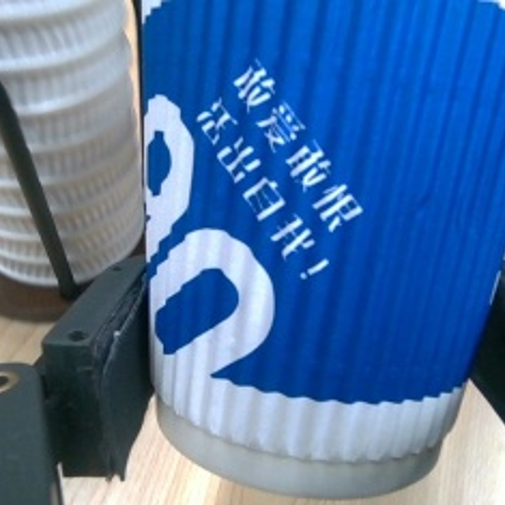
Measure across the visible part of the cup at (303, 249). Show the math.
Real span ≈ 5.2 cm
Edges: (147, 249), (503, 249)
Apparent span = 503 - 147 = 356 px
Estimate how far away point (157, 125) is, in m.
0.063
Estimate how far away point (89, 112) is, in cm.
15.9
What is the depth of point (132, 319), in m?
0.077
